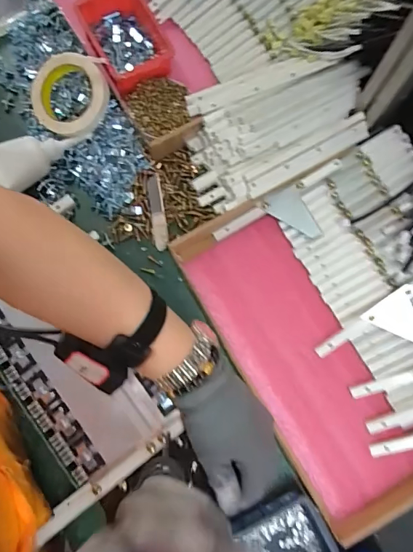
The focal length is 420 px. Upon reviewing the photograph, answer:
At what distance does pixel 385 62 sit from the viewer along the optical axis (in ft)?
1.689

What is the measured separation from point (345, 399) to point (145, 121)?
48.3 cm

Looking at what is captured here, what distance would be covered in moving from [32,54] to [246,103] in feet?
1.194

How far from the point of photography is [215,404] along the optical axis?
375 mm

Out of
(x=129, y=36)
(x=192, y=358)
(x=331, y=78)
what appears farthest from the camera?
(x=129, y=36)

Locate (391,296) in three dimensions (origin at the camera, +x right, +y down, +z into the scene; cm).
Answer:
(23.3, 2.7, 53.7)

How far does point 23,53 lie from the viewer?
673mm

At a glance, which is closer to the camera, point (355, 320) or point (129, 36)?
point (355, 320)

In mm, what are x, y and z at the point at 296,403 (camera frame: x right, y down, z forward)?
(118, 169, 553)

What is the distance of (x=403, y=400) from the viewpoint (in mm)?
544

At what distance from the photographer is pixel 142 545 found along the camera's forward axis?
0.568 ft

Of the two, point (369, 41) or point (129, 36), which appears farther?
point (129, 36)

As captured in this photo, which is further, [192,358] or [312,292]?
[312,292]

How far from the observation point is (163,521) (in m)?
0.183

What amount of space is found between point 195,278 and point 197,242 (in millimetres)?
56

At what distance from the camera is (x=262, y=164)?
1.891 ft

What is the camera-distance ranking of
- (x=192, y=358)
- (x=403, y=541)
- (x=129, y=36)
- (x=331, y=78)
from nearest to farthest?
1. (x=192, y=358)
2. (x=403, y=541)
3. (x=331, y=78)
4. (x=129, y=36)

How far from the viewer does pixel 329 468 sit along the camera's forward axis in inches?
21.10

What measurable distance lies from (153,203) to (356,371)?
36.6cm

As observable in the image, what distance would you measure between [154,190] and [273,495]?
444mm

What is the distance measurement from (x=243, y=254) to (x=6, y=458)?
15.05 inches

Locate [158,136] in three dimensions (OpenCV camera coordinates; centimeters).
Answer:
(-7.2, -20.2, 61.2)

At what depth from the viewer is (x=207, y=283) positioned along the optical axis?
58.4 cm
